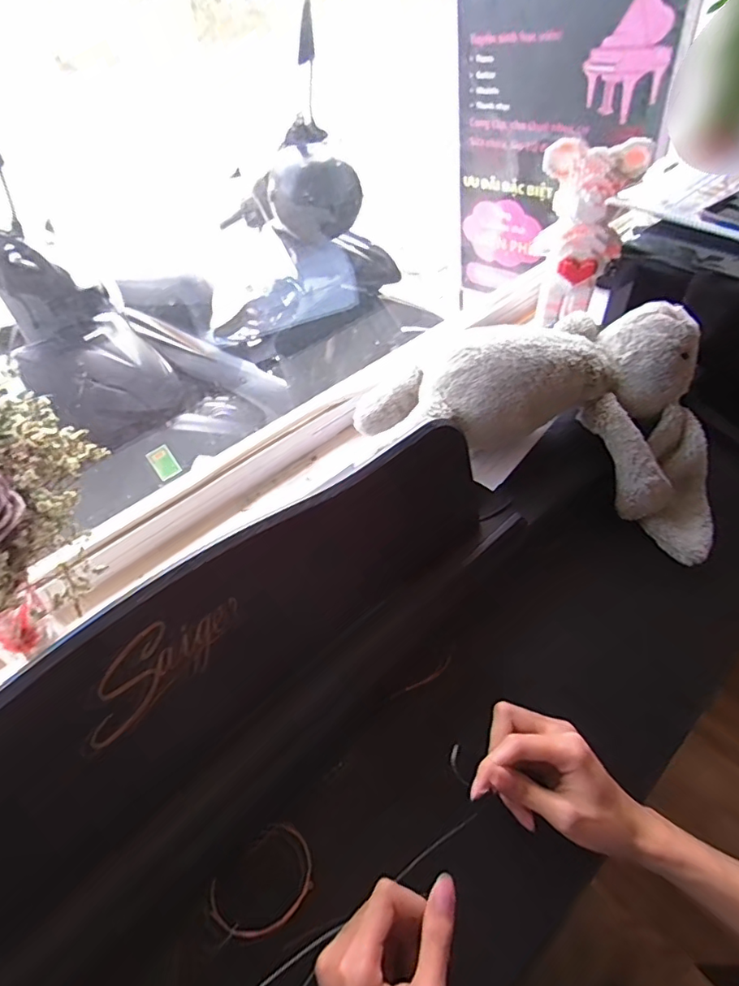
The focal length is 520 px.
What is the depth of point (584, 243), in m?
0.836
